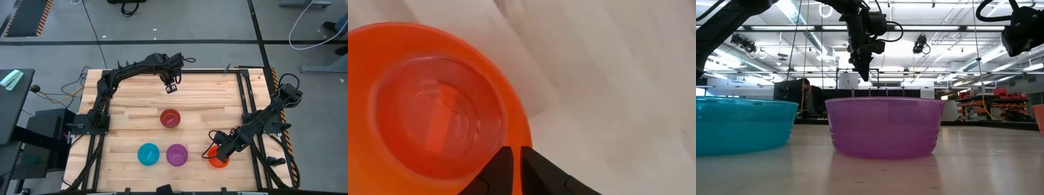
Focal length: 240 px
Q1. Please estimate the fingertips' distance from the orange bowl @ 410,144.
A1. 8 cm

